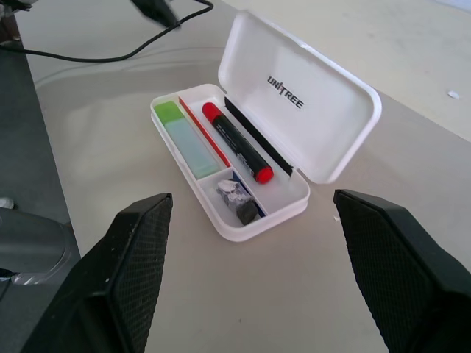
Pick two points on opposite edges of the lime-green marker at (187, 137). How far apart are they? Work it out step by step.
True span ≈ 2.4 cm
Edge pixels: (176, 145), (196, 132)
Span in the image = √((196 - 176)² + (145 - 132)²) = 24 px
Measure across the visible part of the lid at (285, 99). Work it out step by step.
True span ≈ 9.2 cm
Edge pixels: (262, 133), (318, 52)
Span in the image = √((318 - 262)² + (133 - 52)²) = 98 px
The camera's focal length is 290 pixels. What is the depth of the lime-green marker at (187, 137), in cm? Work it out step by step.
Distance = focal length × true span / span in the image = 290 × 2.4 / 24 = 29.0 cm
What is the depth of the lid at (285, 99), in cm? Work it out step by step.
Distance = focal length × true span / span in the image = 290 × 9.2 / 98 = 27.2 cm
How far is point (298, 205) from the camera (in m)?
0.242
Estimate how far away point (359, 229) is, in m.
0.086
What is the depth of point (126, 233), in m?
0.070
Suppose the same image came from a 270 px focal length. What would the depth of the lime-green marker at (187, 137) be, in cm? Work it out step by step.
Distance = focal length × true span / span in the image = 270 × 2.4 / 24 = 27.0 cm
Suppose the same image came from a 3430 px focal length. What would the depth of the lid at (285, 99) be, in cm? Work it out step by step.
Distance = focal length × true span / span in the image = 3430 × 9.2 / 98 = 322.0 cm
